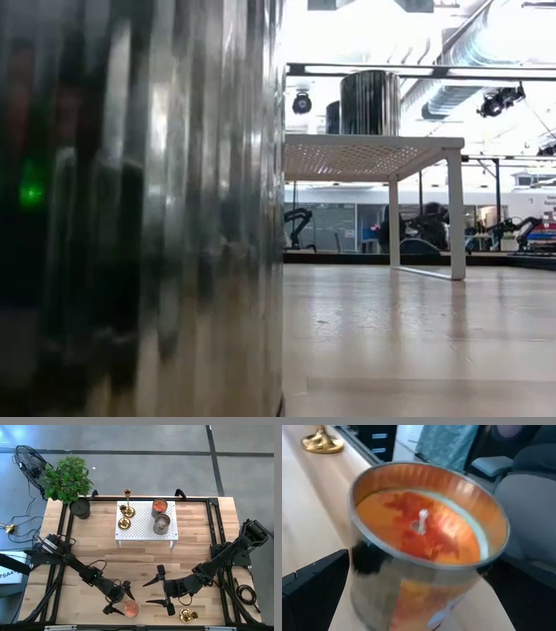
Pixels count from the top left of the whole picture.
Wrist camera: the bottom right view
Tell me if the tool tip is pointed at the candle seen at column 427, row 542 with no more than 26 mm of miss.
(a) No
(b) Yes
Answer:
b
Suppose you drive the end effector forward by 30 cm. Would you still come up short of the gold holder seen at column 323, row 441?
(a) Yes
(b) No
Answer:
b
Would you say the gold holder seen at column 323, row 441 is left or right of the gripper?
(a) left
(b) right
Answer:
a
